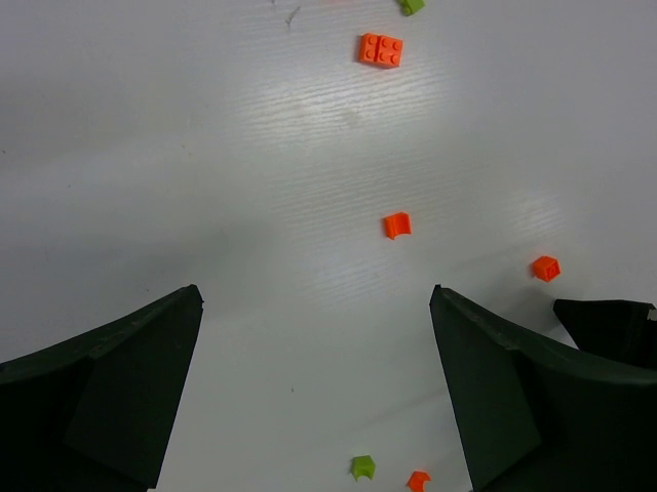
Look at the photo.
Which direction, left or right from the camera's perspective, does the orange lego at (546, 267) travel if someone pushes it directly away from the green lego at (363, 466)?
A) left
B) right
=> B
If the green lego at (363, 466) were moved slightly rightward in the frame, would it get farther from the orange lego at (546, 267) in the image?
A) yes
B) no
=> B
